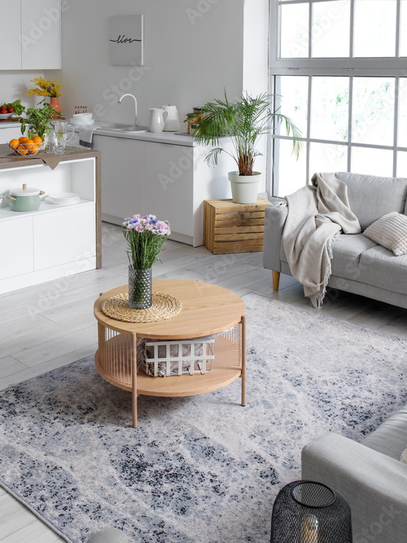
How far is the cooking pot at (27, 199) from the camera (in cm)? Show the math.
Edges: (6, 197), (40, 197)
Actual size ≈ 21.9 cm
Size in the image = 40 − 6 = 34 px
Focal length ≈ 730 px
Depth = focal length × actual size / size in the image = 730 × 21.9 / 34 = 470.2 cm
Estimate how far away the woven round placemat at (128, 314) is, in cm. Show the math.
Edges: (100, 308), (182, 306)
Actual size ≈ 36.0 cm
Size in the image = √((182 − 100)² + (308 − 306)²) = 82 px
Depth = focal length × actual size / size in the image = 730 × 36.0 / 82 = 320.5 cm
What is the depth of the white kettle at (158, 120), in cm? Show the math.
Edges: (158, 108), (158, 133)
Actual size ≈ 20.9 cm
Size in the image = 133 − 108 = 25 px
Depth = focal length × actual size / size in the image = 730 × 20.9 / 25 = 610.3 cm
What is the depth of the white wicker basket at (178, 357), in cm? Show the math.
Edges: (140, 360), (214, 354)
Actual size ≈ 32.0 cm
Size in the image = √((214 − 140)² + (360 − 354)²) = 74 px
Depth = focal length × actual size / size in the image = 730 × 32.0 / 74 = 315.7 cm
